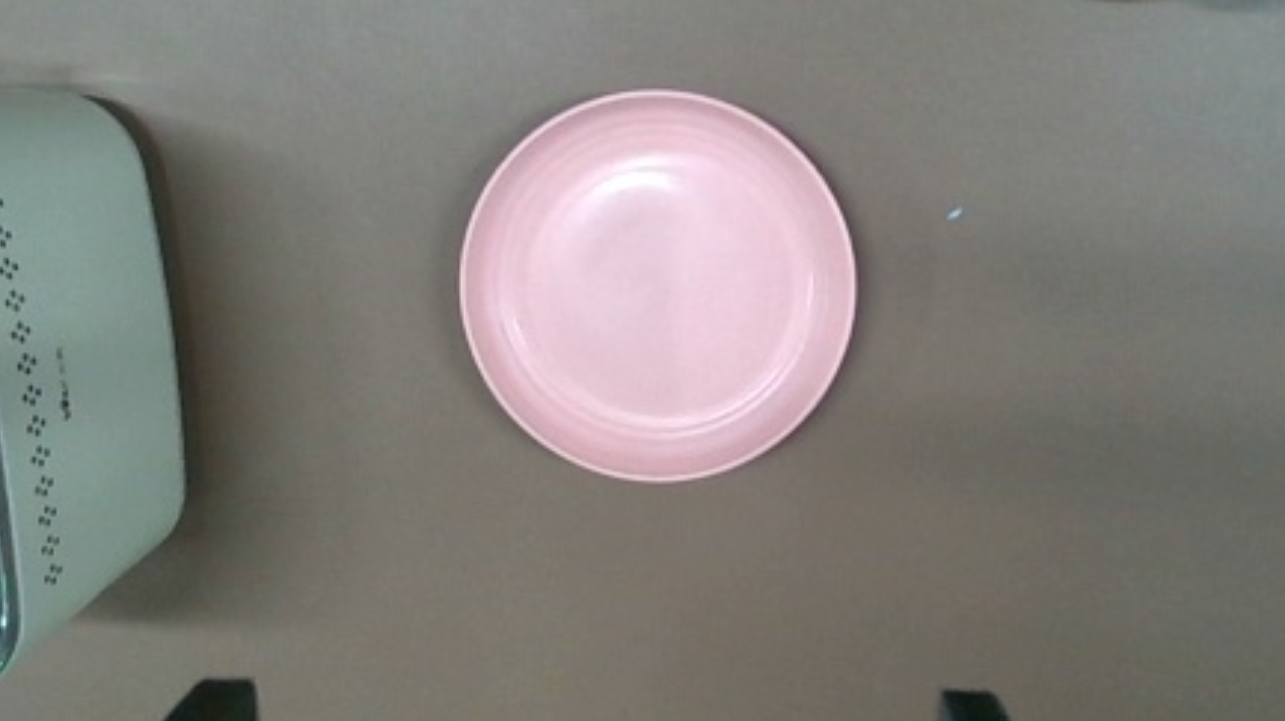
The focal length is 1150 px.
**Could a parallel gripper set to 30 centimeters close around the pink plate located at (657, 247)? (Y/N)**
Y.

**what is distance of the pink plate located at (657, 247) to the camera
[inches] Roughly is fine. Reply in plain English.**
Seen from the camera, the pink plate located at (657, 247) lies at a depth of 23 inches.

